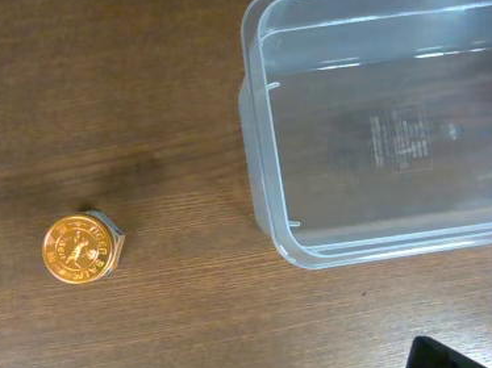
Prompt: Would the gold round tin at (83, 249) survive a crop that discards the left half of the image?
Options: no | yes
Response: no

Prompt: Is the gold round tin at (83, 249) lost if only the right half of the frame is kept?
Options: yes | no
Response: yes

